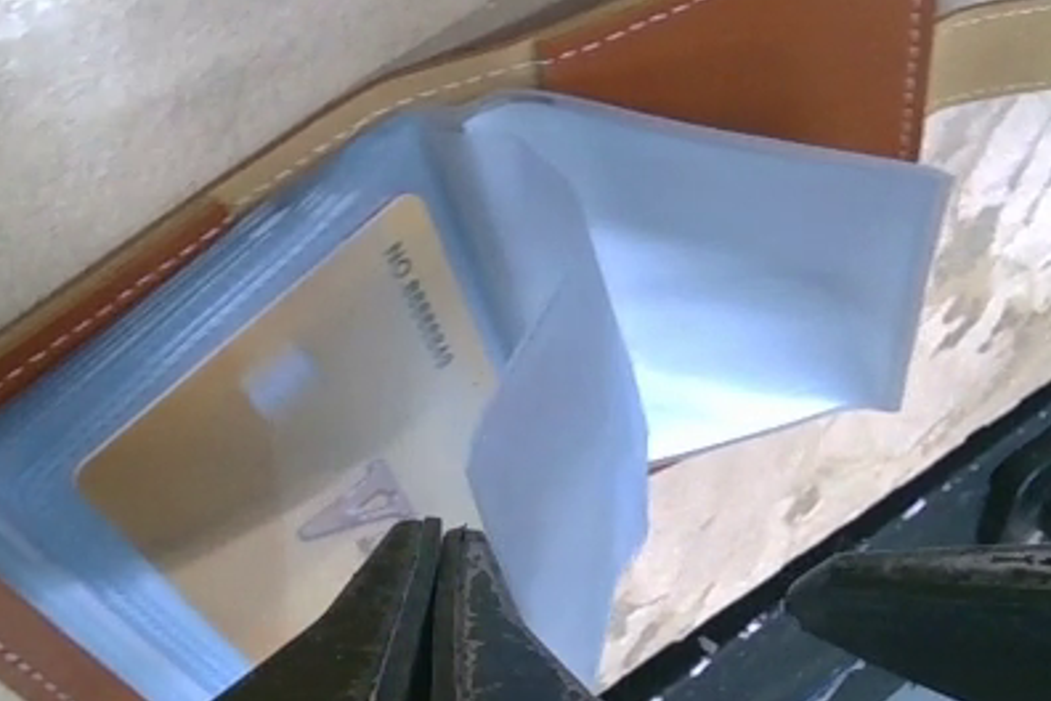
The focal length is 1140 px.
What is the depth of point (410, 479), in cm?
16.7
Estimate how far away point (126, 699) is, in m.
0.159
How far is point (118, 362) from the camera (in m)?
0.132
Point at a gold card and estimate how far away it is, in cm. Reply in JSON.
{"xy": [298, 450], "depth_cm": 15.3}
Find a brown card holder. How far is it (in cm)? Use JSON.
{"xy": [792, 43], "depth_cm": 16.0}
